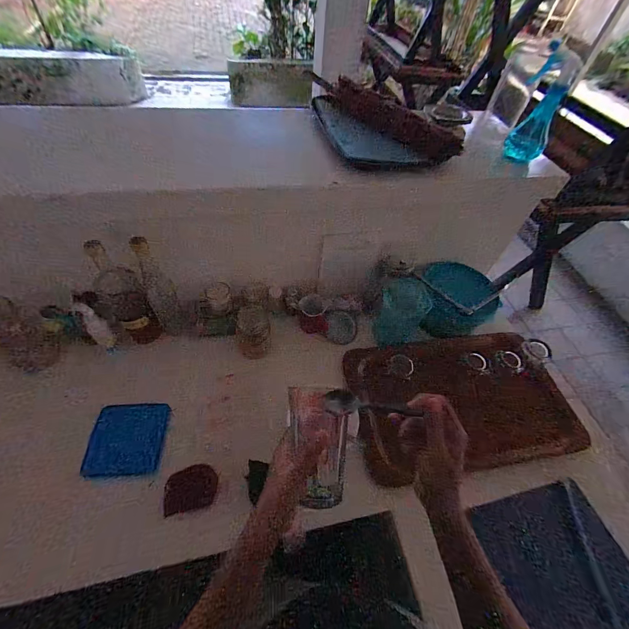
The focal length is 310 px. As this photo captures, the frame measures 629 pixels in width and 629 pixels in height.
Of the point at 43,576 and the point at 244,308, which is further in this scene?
the point at 244,308

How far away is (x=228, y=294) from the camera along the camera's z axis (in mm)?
764

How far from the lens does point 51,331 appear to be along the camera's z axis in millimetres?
660

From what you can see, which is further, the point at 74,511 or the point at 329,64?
the point at 329,64

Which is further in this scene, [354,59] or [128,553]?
[354,59]

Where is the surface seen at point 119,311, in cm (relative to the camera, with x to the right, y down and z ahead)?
(-41.5, -0.7, 65.7)

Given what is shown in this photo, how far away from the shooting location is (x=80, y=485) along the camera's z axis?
0.59 meters

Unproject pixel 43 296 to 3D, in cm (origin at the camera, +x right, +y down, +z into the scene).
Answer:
(-58.0, -3.9, 66.0)

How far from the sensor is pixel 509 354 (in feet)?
2.21

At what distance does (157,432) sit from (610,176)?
1897 millimetres

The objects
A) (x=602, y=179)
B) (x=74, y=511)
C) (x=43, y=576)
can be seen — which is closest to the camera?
(x=43, y=576)

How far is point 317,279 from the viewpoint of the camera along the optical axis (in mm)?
810

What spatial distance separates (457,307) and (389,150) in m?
0.40

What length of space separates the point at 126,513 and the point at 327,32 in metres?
2.69

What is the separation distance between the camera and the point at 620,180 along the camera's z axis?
1256mm

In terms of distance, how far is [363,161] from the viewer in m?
0.73

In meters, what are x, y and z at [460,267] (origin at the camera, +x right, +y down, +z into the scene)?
(0.355, -0.115, 0.753)

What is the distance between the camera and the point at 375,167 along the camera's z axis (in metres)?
0.72

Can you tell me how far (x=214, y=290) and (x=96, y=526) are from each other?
50.6 cm

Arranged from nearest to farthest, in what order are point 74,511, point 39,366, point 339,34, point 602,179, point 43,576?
point 43,576 → point 74,511 → point 39,366 → point 602,179 → point 339,34

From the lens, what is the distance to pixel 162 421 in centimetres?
67.7

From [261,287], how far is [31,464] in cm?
56.7

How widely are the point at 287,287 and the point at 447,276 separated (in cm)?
39.9
